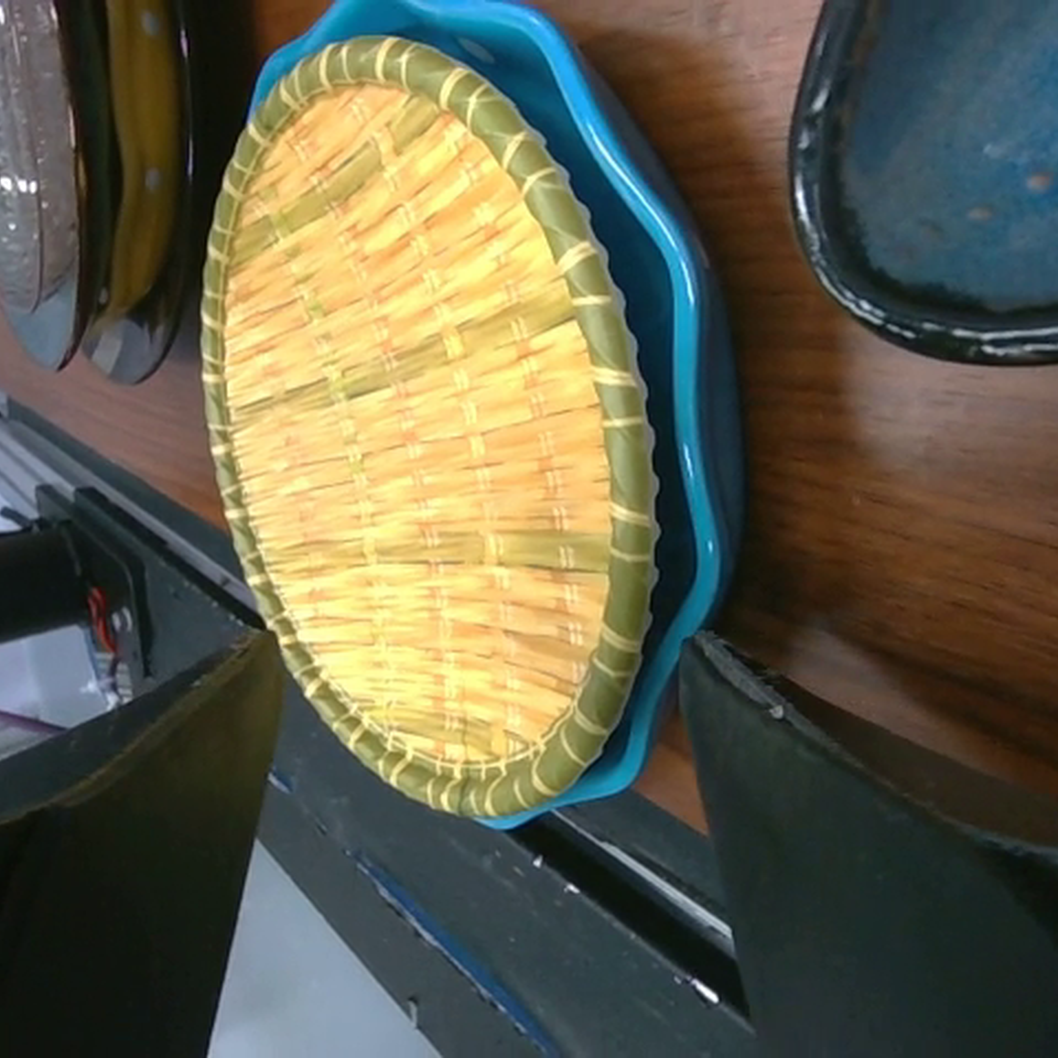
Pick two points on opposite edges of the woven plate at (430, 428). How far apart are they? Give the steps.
Real size ≈ 16.4 cm
Opposite edges: (345, 43), (512, 812)
Size in pixels = sqrt((512 - 345)^2 + (812 - 43)^2) = 787 px
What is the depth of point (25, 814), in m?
0.072
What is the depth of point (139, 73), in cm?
26.4
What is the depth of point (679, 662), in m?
0.155
